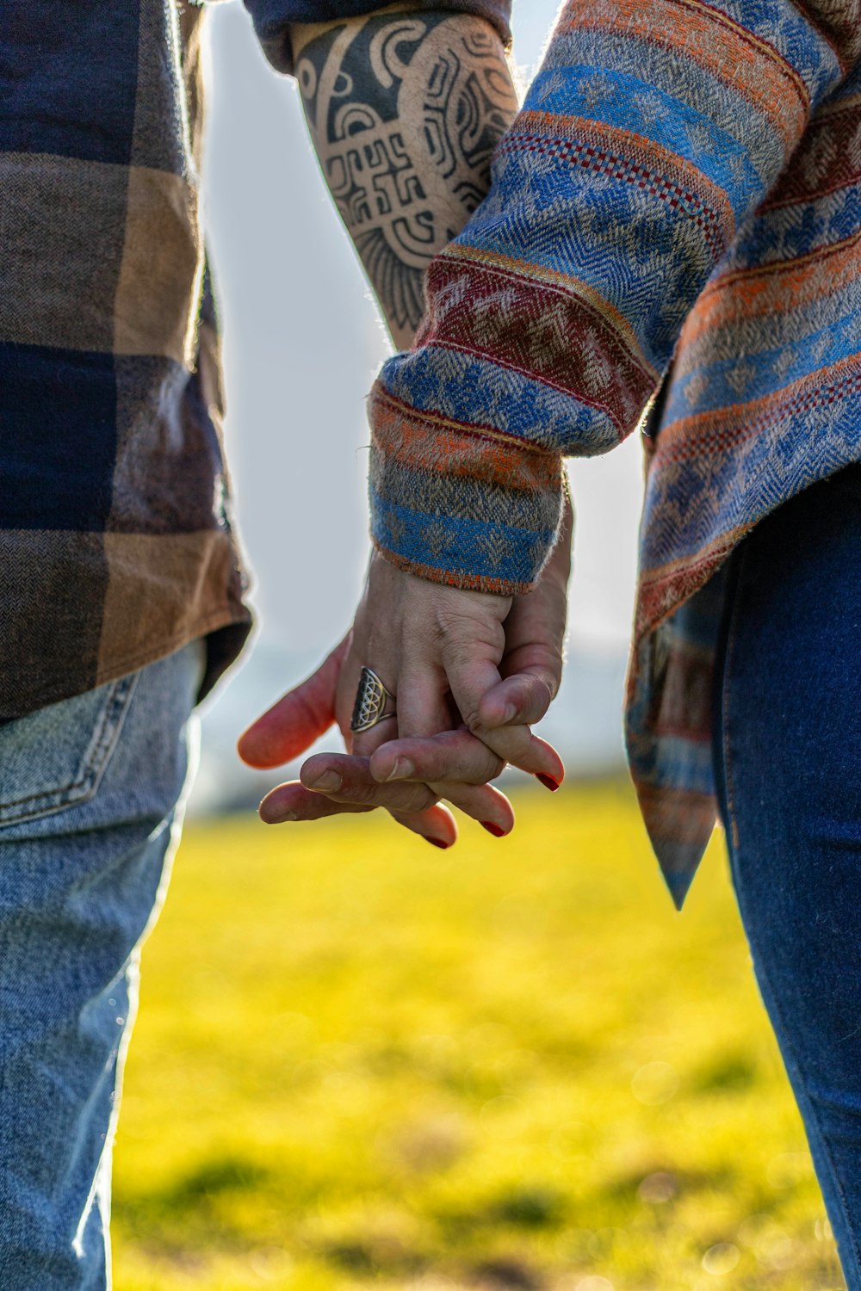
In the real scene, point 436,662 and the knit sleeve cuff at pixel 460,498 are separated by nine centimetres, point to point.
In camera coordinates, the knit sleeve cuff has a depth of eighty-five centimetres.
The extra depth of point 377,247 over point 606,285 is sixteen centimetres.
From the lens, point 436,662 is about eighty-seven centimetres away.
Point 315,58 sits ninety-six centimetres from the camera.
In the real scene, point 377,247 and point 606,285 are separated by twenty-one centimetres, point to point.
